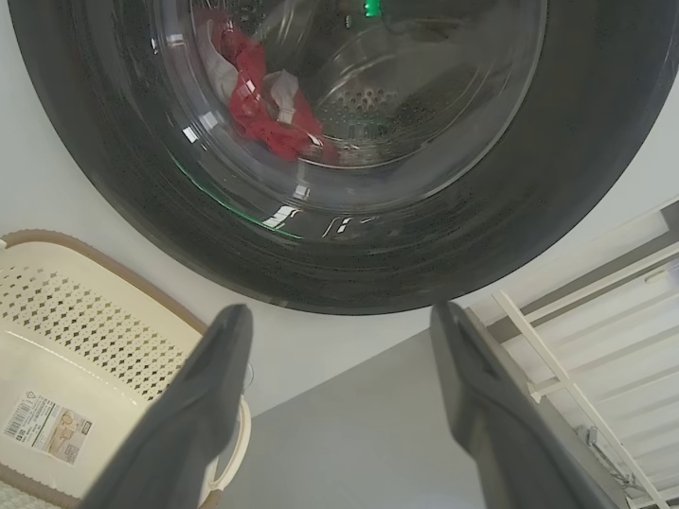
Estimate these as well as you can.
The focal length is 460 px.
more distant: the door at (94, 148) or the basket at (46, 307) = basket
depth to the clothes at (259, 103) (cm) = 48.7
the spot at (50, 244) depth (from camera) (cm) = 45.6
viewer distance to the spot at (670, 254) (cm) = 154.4
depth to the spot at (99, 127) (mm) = 385
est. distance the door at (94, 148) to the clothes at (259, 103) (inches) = 6.7
